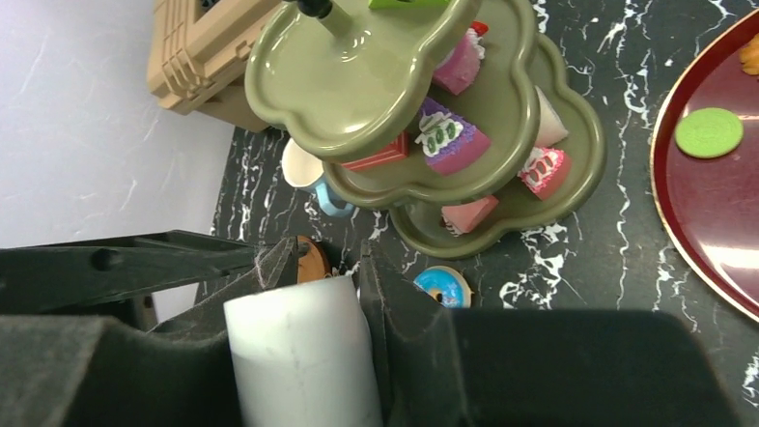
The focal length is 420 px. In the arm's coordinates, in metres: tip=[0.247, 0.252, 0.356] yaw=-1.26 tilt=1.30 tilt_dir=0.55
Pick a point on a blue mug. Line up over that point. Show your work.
Blue mug: pixel (302, 166)
Spot straight below the gripper: (571, 308)
Offset right in the picture ≈ -0.246 m
Offset up in the picture ≈ 0.179 m
Picture right, in the arm's axes = (cos(yaw), sin(yaw)) = (cos(-1.26), sin(-1.26)) = (0.306, -0.952)
Picture up, in the arm's axes = (-sin(yaw), cos(yaw)) = (0.952, 0.306)
Move = offset right * picture right + offset up * picture up = -0.246 * (0.306, -0.952) + 0.179 * (0.952, 0.306) = (0.095, 0.289) m
Target = tip + move = (0.247, 0.252) + (0.095, 0.289) = (0.342, 0.541) m
Length of the move = sqrt(0.095^2 + 0.289^2) = 0.304 m
Already lined up (within 0.02 m)? 0.304 >= 0.02, so no
